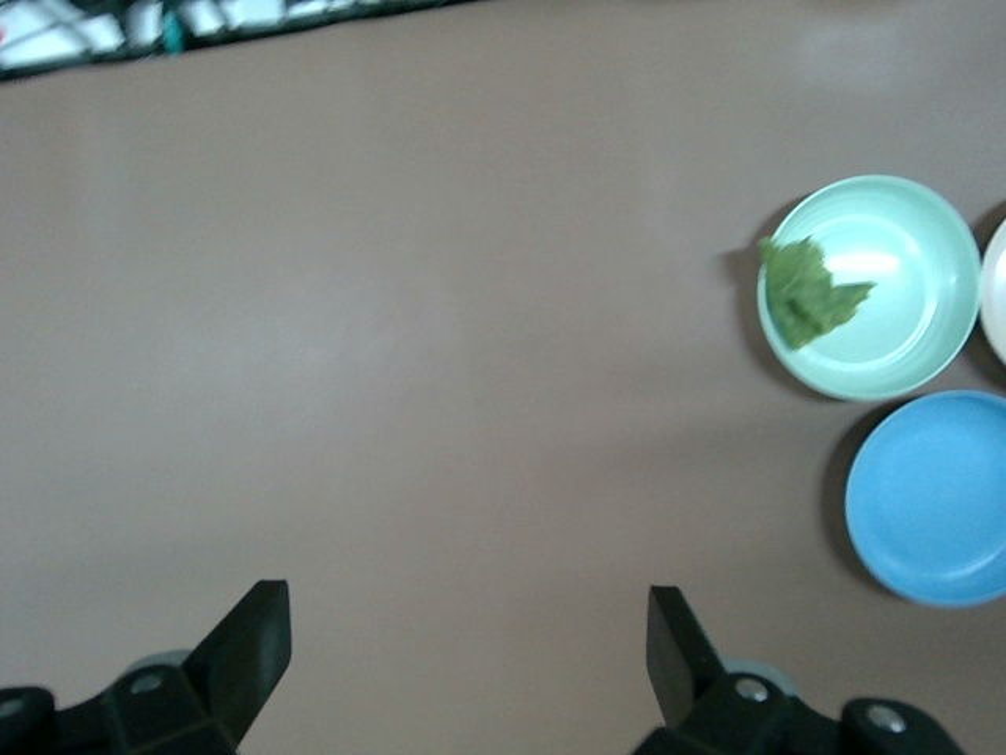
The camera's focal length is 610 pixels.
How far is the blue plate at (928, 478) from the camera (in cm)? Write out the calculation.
Real size ≈ 18.9 cm
Edge pixels: (925, 397), (925, 603)
Apparent size = 603 - 397 = 206 px
Distance from the camera = focal length * real size / apparent size = 610 * 18.9 / 206 = 56.0 cm
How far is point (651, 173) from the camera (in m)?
0.565
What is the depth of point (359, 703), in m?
0.590
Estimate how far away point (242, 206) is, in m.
0.568
